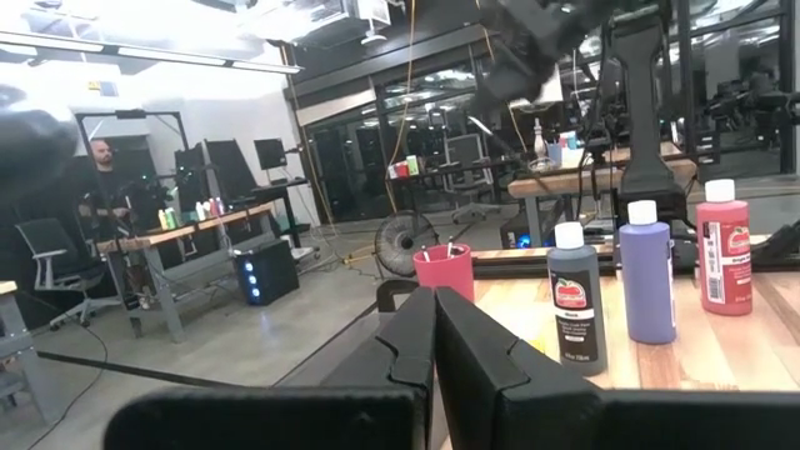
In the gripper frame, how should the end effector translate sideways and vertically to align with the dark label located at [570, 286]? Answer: Right by 16.1 cm, then down by 14.2 cm.
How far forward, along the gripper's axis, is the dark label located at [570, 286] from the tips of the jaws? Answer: Approximately 27.3 cm.
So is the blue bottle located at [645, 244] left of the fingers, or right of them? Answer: Right.
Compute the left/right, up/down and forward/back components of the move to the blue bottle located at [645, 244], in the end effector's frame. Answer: Right by 25.4 cm, then down by 11.0 cm, then forward by 31.1 cm.
